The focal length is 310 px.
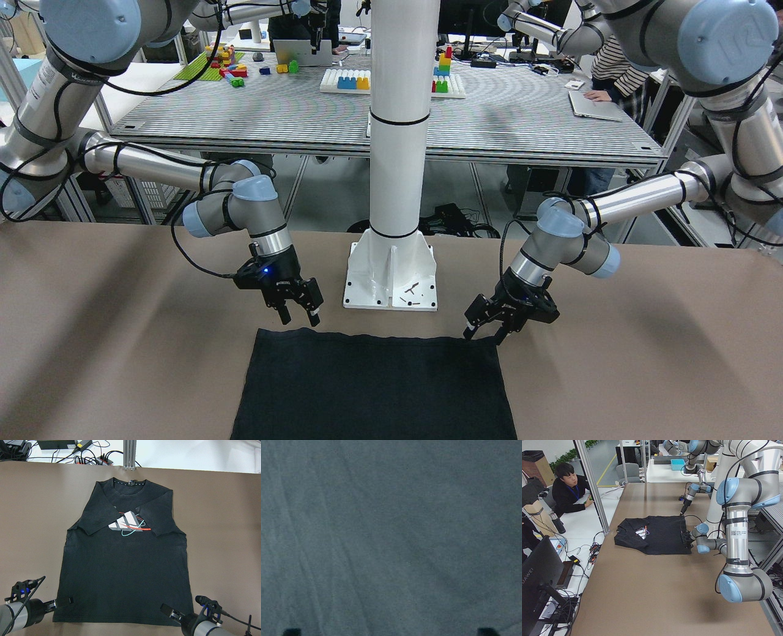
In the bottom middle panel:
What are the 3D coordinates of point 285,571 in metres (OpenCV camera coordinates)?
(-0.097, 0.031, 0.281)

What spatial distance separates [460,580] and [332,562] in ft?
0.342

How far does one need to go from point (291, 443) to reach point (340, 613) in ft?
0.530

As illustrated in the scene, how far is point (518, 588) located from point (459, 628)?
0.048 m

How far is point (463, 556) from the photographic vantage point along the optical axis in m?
0.225

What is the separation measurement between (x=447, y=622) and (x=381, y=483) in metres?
0.114

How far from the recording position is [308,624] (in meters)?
0.274

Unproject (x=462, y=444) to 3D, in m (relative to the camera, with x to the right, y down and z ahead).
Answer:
(0.051, -0.067, 0.226)

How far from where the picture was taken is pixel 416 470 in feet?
0.778

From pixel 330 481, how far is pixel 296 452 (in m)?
0.049

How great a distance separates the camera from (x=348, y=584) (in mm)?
256

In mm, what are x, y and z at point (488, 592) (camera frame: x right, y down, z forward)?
(65, 36, 220)

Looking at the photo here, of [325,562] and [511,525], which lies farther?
[325,562]

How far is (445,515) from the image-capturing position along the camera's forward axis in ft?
0.750

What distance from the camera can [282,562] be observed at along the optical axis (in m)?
0.283

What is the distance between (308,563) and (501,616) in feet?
0.516

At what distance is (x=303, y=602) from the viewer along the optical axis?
27.5 centimetres

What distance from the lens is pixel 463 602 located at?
225 millimetres

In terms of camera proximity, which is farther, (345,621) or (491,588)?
(345,621)

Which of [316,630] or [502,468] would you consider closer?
[502,468]

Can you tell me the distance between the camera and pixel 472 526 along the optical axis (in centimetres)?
22.3
